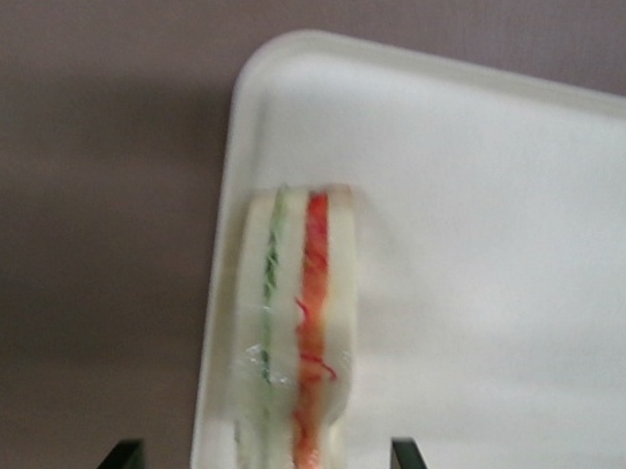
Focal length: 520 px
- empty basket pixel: empty basket not found
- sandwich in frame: yes
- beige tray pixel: (538,276)
